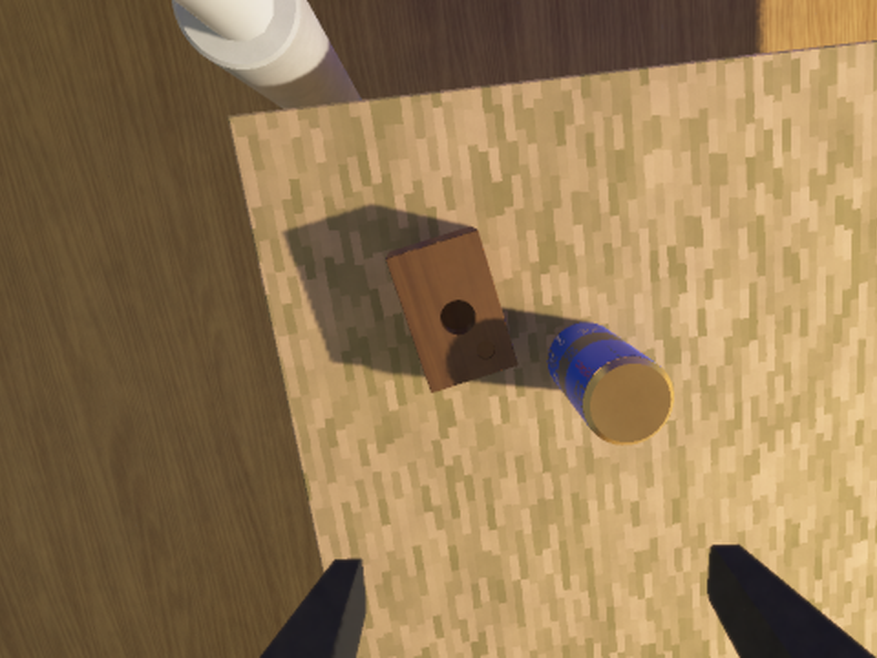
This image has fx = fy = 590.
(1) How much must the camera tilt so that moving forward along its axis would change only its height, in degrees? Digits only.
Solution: 13
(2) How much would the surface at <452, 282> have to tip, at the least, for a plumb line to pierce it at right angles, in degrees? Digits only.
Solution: 0
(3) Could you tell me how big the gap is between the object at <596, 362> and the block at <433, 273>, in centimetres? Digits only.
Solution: 3.6
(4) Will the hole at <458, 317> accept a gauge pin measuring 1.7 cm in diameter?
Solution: yep
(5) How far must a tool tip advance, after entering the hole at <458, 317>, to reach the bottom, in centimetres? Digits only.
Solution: 2.1
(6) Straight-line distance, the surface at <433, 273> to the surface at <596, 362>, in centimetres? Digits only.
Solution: 13.6
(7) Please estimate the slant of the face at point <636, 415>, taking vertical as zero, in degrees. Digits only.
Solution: 90
